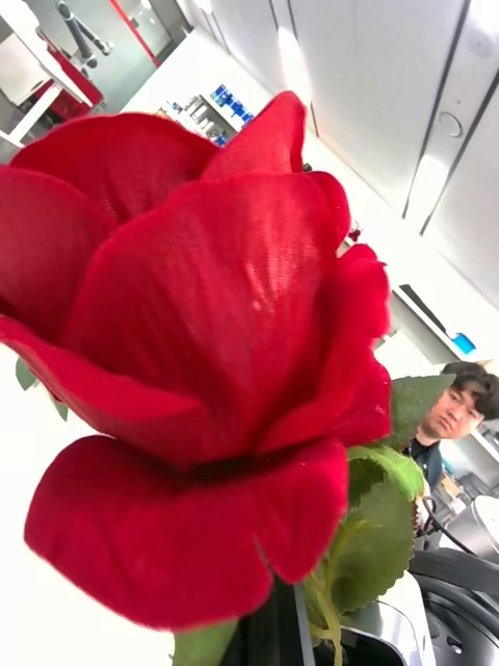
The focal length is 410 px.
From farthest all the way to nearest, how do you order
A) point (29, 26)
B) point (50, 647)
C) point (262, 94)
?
point (262, 94) > point (29, 26) > point (50, 647)

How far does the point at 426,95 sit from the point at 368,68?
709 millimetres

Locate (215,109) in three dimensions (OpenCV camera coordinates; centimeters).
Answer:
(-47.1, -334.5, 605.8)

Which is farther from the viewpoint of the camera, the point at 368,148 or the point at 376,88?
the point at 368,148

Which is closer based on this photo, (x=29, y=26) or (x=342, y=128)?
(x=29, y=26)

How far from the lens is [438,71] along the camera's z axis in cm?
325.0

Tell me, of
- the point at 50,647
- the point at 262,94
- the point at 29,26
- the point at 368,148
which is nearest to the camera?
the point at 50,647

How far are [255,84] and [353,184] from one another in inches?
83.89

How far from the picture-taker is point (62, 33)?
4.971m

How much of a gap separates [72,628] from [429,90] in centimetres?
426.2

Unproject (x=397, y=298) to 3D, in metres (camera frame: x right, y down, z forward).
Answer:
(2.035, -0.476, 5.511)

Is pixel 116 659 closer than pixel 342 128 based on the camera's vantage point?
Yes

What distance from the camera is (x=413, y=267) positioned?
5448 millimetres

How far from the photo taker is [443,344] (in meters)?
5.364

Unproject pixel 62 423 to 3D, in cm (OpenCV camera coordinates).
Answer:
(-23.6, 11.5, 52.0)

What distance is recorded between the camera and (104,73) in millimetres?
5890

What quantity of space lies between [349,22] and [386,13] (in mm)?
484

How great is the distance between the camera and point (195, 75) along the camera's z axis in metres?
6.197

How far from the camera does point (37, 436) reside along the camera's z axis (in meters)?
0.471

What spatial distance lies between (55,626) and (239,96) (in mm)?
6813

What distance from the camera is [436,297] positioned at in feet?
17.603

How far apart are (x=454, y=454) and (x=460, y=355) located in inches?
56.55

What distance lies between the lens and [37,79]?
4.435 meters
